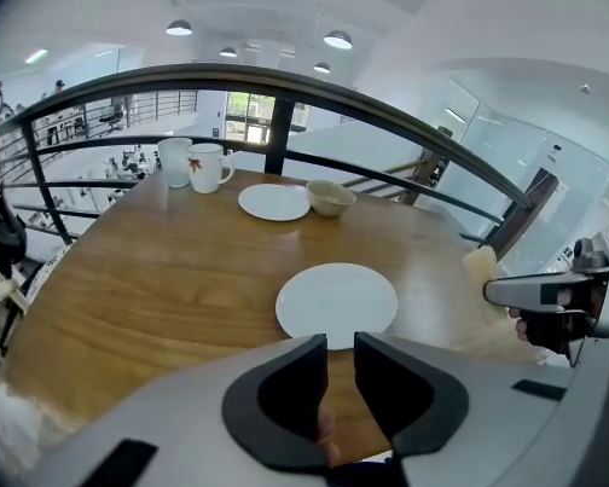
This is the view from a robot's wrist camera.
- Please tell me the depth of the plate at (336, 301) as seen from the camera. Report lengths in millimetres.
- 236 millimetres.
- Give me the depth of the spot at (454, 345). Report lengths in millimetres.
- 197 millimetres.
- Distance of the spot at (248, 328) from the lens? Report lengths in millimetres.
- 195 millimetres.
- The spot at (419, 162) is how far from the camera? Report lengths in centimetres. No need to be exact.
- 196 centimetres.
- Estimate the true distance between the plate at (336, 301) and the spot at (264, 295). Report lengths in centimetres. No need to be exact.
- 10 centimetres.
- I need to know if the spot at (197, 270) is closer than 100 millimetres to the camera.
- No.
